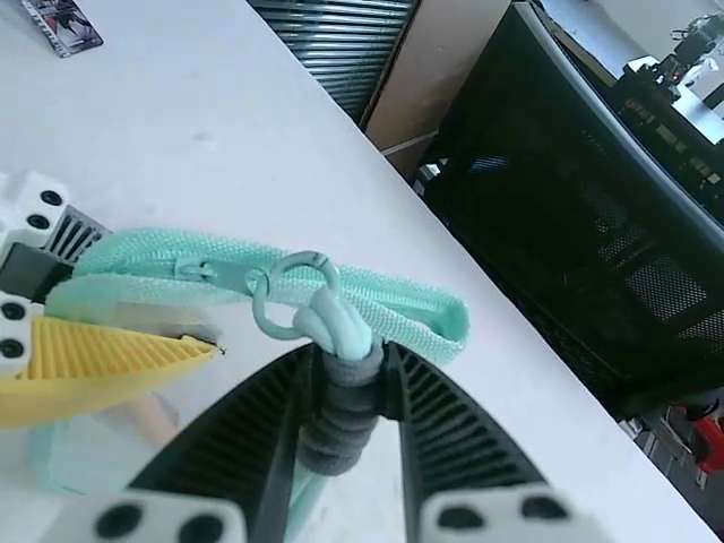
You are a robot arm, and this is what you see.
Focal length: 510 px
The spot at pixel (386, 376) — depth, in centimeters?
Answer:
approx. 12.3 centimeters
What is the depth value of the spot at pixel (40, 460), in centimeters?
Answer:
approx. 27.2 centimeters
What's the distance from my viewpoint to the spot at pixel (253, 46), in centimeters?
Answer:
approx. 59.9 centimeters
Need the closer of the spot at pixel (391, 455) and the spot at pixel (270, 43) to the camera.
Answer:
the spot at pixel (391, 455)
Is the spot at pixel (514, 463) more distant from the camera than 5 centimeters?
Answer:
yes
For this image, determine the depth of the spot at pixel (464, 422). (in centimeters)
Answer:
approx. 10.3 centimeters
